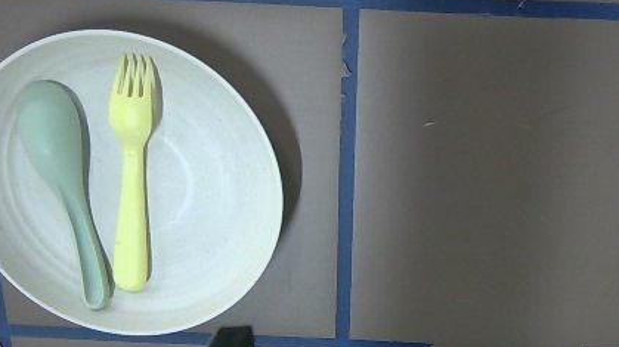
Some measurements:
Suppose the image is mirrored so that its top and bottom trade places. Is the fork seen at 135,86 then on the right or left side?
A) left
B) right
Answer: A
Would the plate seen at 213,176 get closer to the centre if the camera's view shifted right?
A) yes
B) no
Answer: B
